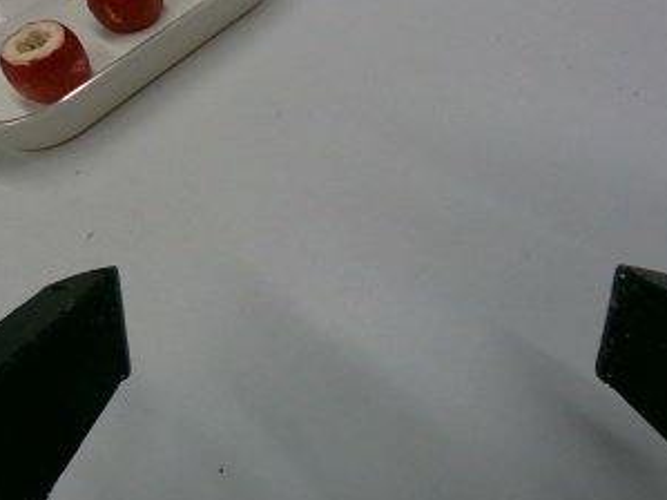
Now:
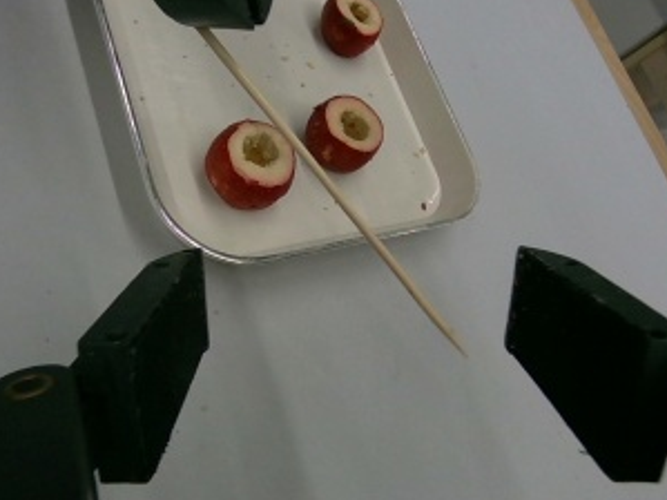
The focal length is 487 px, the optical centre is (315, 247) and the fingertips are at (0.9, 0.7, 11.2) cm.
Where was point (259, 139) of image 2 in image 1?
[28, 35]
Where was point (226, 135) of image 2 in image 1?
[1, 50]
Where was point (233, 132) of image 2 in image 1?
[5, 45]
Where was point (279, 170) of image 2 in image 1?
[53, 41]
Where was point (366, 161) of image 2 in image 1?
out of view
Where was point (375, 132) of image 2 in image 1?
out of view
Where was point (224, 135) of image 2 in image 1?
[0, 52]
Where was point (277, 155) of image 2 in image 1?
[49, 35]
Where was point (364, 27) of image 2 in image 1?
out of view
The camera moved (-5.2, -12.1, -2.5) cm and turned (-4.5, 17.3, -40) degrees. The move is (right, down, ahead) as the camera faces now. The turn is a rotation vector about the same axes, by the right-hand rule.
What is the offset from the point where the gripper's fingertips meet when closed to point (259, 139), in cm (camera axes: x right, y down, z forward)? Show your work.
Same point in image 1: (28, 35)
Lens distortion: small
With the camera's turn undone = (28, 35) rotated by (4.5, -17.3, 40) degrees = (72, -290)
Parallax in y = -290 - 139 = -429 px
Pixels from centre = -290 - 247 = -537 px
Depth = (focal length * move down - pixels from centre * move ahead) / parallax = (487 * (-12.1) - (-537) * (-2.5)) / (-429) = (-5892.7 - 1342.5) / (-429) = -7235.2 / (-429) = 16.9 cm
Right of the camera = (x - centre x) * depth / focal length = (259 - 315) * 16.9 / 487 = -1.9 cm
Down from the camera = (y - centre y) * depth / focal length = (139 - 247) * 16.9 / 487 = -3.7 cm
Offset = (right, down, depth) - fingertips = (-1.9, -3.7, 16.9) - (0.9, 0.7, 11.2) = (-2.8, -4.4, 5.7) cm
Between the fingers? no
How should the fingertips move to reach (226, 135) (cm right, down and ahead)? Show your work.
Same point in image 1: (1, 50)
Lens distortion: small
With the camera's turn undone = (1, 50) rotated by (4.5, -17.3, 40) degrees = (29, -309)
Parallax in y = -309 - 135 = -444 px
Pixels from centre = -309 - 247 = -556 px
Depth = (focal length * move down - pixels from centre * move ahead) / parallax = (487 * (-12.1) - (-556) * (-2.5)) / (-444) = (-5892.7 - 1390) / (-444) = -7282.7 / (-444) = 16.4 cm
Right of the camera = (x - centre x) * depth / focal length = (226 - 315) * 16.4 / 487 = -3.0 cm
Down from the camera = (y - centre y) * depth / focal length = (135 - 247) * 16.4 / 487 = -3.8 cm
Offset = (right, down, depth) - fingertips = (-3.0, -3.8, 16.4) - (0.9, 0.7, 11.2) = (-3.9, -4.5, 5.2) cm
Between the fingers? no
